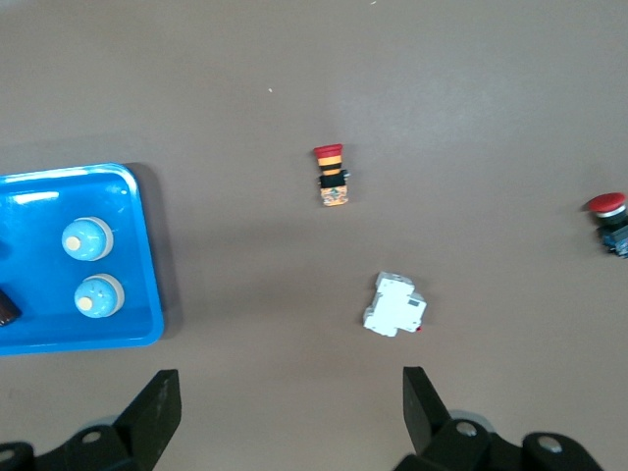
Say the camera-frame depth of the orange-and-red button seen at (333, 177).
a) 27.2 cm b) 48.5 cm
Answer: b
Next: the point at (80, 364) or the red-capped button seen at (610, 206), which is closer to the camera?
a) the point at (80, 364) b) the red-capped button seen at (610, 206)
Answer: b
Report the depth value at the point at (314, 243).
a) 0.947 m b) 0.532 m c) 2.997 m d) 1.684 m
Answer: b
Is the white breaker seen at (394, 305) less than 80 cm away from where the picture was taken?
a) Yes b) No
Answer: a
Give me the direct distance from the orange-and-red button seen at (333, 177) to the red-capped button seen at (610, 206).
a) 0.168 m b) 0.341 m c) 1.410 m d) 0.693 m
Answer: b
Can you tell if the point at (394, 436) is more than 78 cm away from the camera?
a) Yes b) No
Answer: b
